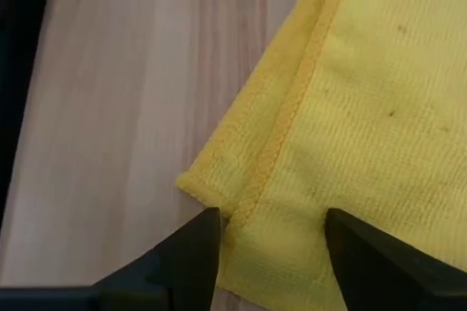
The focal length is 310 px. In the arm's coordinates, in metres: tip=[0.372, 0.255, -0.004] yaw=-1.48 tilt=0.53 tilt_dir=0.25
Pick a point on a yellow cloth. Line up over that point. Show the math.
Yellow cloth: pixel (389, 123)
Where the gripper would land: (282, 224)
Offset right in the picture ≈ 0.039 m
Offset up in the picture ≈ 0.037 m
Picture right, in the arm's axes = (cos(yaw), sin(yaw)) = (cos(-1.48), sin(-1.48)) = (0.091, -0.996)
Picture up, in the arm's axes = (-sin(yaw), cos(yaw)) = (0.996, 0.091)
Move = offset right × picture right + offset up × picture up = 0.039 × (0.091, -0.996) + 0.037 × (0.996, 0.091) = (0.040, -0.035) m
Goal = tip + move = (0.372, 0.255) + (0.040, -0.035) = (0.412, 0.220) m
Distance to move = √(0.040² + (-0.035)²) = 0.053 m
Lined up already (within 0.02 m)? 0.053 ≥ 0.02, so no
